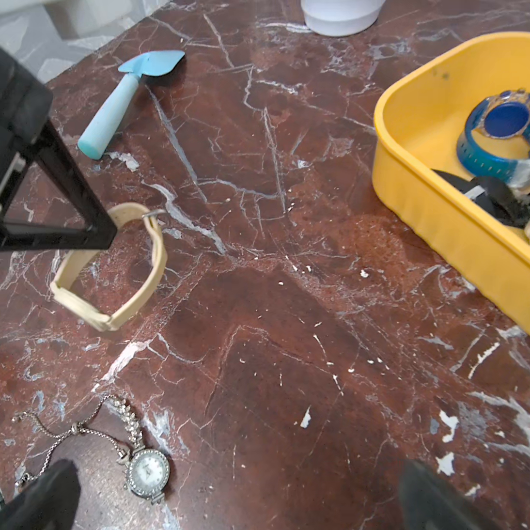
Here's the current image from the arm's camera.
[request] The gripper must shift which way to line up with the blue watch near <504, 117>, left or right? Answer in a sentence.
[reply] The blue watch near <504, 117> is positioned to the gripper's right.
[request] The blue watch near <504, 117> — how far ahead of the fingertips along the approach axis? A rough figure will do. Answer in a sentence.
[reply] In the pointing direction, the distance still to close between the jaws and the blue watch near <504, 117> is 10 in.
